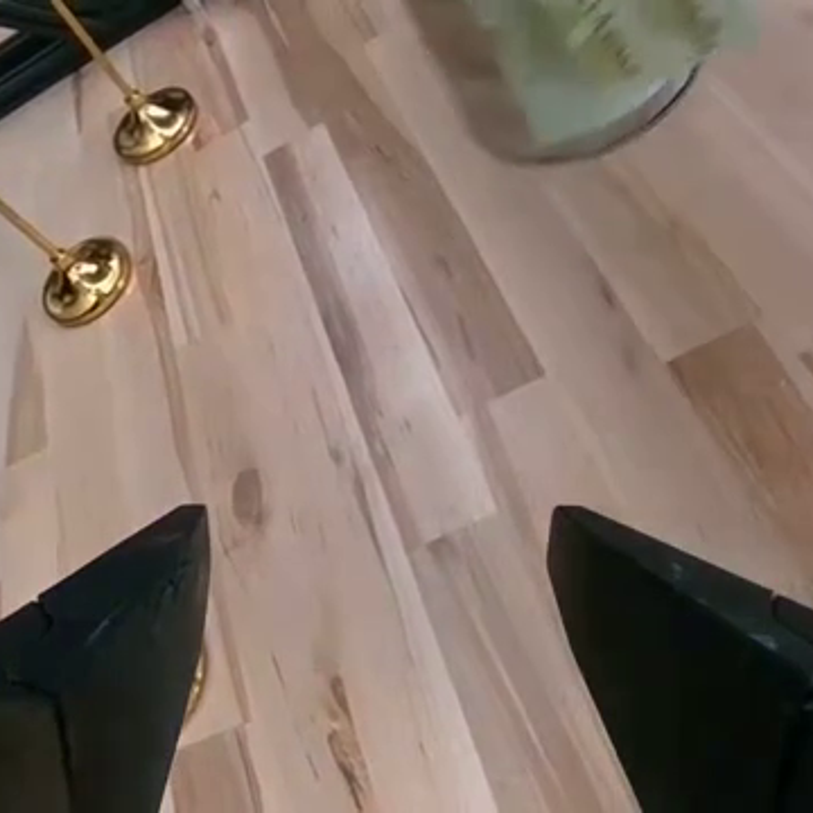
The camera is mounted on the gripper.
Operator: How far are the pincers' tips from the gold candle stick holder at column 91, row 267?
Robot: roughly 0.413 m
